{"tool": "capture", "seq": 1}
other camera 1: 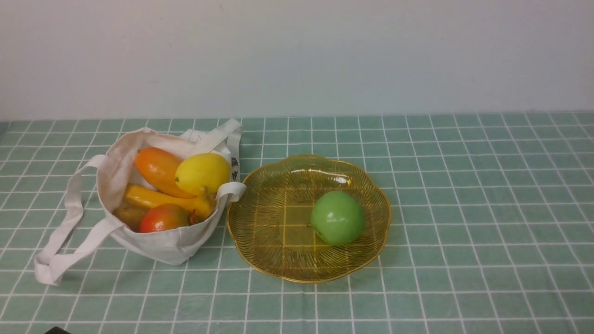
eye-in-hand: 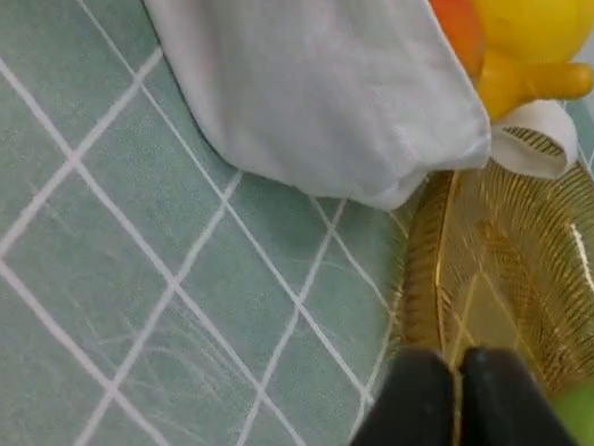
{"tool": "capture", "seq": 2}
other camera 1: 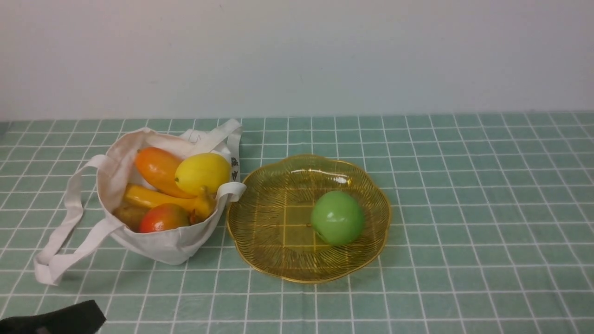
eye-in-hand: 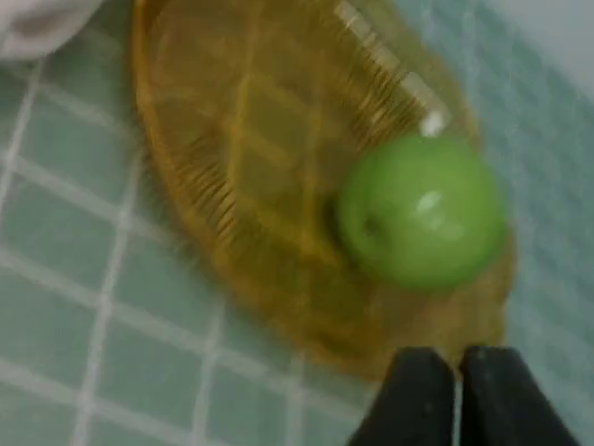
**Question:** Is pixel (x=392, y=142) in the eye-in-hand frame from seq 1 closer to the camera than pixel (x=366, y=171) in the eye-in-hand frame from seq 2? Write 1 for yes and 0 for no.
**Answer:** 1

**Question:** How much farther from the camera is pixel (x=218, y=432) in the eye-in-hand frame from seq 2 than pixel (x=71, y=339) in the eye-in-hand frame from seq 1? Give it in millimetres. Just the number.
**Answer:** 91

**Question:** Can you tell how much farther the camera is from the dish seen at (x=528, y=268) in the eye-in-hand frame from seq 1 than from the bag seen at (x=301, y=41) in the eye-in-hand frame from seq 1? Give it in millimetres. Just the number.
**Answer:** 245

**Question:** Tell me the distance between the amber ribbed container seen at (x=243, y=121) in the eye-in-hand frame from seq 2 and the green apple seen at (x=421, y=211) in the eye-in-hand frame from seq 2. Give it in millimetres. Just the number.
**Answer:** 80

